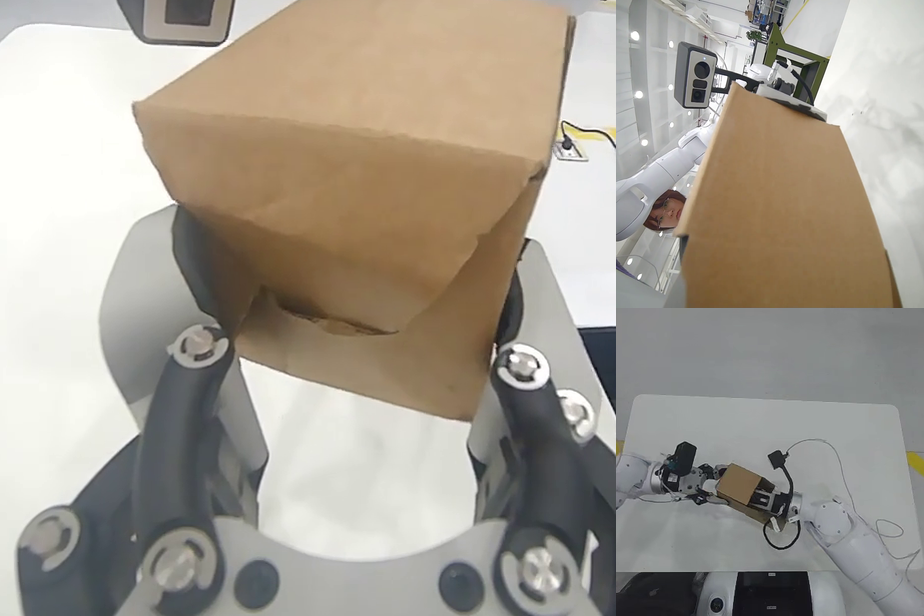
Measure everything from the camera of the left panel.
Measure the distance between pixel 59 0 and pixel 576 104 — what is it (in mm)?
2395

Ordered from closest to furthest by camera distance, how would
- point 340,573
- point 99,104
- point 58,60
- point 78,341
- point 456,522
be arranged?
point 340,573
point 456,522
point 78,341
point 99,104
point 58,60

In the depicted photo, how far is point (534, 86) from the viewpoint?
0.080 metres

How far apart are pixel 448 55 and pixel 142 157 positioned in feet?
1.408

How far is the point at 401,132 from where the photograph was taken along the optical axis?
0.076 meters

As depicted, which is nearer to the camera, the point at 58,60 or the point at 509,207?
the point at 509,207

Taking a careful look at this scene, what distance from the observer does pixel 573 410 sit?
81 millimetres

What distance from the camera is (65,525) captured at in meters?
0.078

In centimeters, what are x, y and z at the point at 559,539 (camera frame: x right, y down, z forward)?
(3.3, 3.1, 6.3)

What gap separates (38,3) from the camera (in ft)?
7.027

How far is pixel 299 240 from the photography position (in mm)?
94

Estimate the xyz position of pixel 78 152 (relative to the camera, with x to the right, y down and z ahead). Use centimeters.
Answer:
(-22.0, -14.9, 46.5)

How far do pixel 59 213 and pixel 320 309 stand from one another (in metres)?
0.371

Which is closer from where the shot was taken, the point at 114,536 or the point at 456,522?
the point at 114,536

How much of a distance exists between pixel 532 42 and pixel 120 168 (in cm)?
43.1

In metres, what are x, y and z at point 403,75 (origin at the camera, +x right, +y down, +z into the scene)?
(0.018, -0.044, 0.086)

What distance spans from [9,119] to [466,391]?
1.800ft

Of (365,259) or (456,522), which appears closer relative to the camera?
(365,259)

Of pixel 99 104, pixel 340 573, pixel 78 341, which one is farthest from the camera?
pixel 99 104

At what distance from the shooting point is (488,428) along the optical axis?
0.085 metres

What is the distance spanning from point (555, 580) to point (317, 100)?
8.1cm

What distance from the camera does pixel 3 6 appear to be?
83.43 inches

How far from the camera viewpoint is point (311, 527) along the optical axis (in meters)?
0.275
